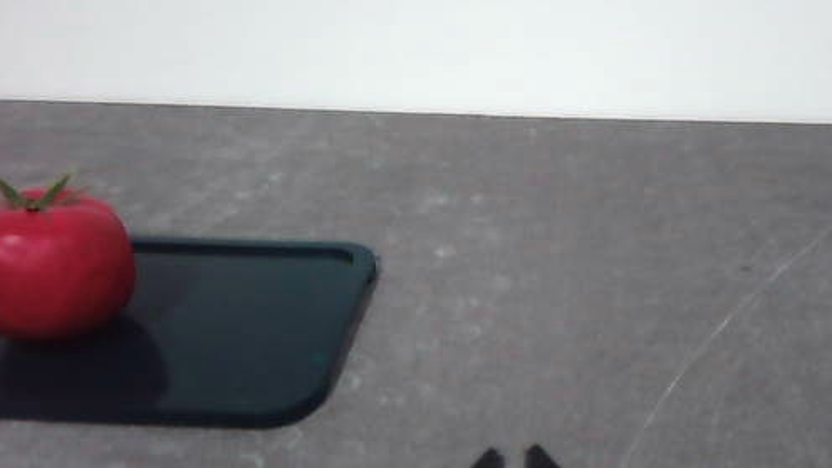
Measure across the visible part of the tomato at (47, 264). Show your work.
Physical size ≈ 7.4 cm
Opposite edges: (47, 187), (47, 339)
Apparent size = 339 - 187 = 152 px
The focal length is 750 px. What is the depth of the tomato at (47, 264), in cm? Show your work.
Distance = focal length · physical size / apparent size = 750 · 7.4 / 152 = 36.5 cm
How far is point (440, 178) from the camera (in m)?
0.579
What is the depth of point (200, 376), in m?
0.356
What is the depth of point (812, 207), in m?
0.548
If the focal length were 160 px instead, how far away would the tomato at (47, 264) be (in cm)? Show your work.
Distance = focal length · physical size / apparent size = 160 · 7.4 / 152 = 7.8 cm
